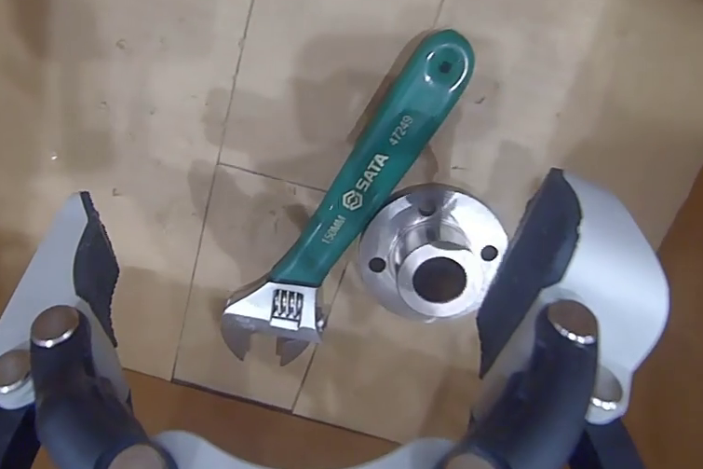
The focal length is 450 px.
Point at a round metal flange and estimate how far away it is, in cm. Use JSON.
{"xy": [428, 255], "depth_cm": 15.5}
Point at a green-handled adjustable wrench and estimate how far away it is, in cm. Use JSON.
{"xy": [283, 306], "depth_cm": 18.1}
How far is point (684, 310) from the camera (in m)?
0.143
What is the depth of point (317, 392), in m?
0.202
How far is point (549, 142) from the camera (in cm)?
15.8
